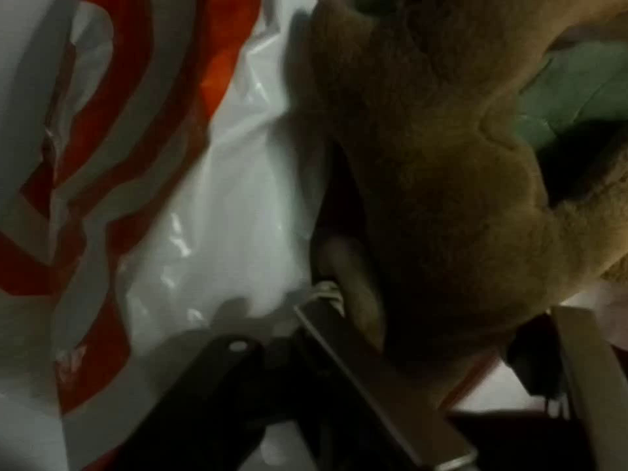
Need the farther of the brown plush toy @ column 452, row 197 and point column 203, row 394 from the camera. brown plush toy @ column 452, row 197
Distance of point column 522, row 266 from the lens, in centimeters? 12.6
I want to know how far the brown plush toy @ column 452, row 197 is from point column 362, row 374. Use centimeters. 5.4
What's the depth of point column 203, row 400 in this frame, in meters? 0.094
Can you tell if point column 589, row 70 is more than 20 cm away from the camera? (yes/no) no
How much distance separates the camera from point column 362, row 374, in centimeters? 9.6
